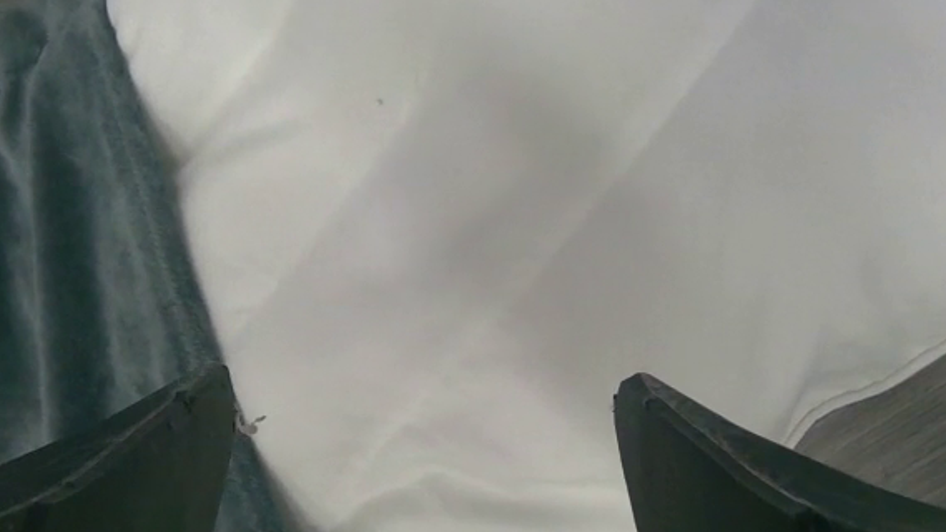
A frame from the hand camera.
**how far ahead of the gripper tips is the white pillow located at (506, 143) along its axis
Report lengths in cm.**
9.5

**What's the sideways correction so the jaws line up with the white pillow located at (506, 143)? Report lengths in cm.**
2.4 to the right

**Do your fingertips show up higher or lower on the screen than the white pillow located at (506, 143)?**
lower

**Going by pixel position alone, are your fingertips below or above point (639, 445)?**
above

